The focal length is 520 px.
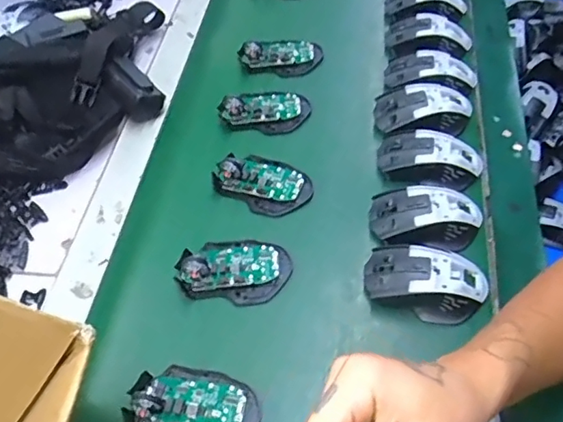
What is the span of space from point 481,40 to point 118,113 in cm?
49.0

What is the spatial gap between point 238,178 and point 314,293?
16.9 cm

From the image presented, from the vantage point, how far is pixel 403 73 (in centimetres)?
66.4

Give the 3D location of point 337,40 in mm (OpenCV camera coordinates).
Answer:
(80, -243, 751)

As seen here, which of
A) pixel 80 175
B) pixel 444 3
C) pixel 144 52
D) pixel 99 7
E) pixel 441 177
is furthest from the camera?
pixel 99 7

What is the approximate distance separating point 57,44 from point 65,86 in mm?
52

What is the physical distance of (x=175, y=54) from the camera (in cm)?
78.6

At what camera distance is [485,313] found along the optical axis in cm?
48.9

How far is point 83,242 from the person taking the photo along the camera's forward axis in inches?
23.44

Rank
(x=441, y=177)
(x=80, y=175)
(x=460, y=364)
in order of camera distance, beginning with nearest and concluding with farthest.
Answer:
1. (x=460, y=364)
2. (x=441, y=177)
3. (x=80, y=175)

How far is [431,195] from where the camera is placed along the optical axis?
532 millimetres

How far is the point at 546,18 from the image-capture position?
33.15 inches

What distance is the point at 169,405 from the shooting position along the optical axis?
462 millimetres

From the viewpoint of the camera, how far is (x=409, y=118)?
61.0 cm

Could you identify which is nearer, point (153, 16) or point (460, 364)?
point (460, 364)

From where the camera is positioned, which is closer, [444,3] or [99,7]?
[444,3]

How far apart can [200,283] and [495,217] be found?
317mm

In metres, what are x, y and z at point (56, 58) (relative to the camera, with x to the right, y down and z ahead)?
(-0.283, -0.192, 0.685)

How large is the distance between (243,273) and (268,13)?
483 mm

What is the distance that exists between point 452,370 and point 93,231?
0.442 m

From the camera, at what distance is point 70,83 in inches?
27.33

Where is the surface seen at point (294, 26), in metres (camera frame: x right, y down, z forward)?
(0.021, -0.277, 0.794)

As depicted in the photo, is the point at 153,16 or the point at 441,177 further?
the point at 153,16
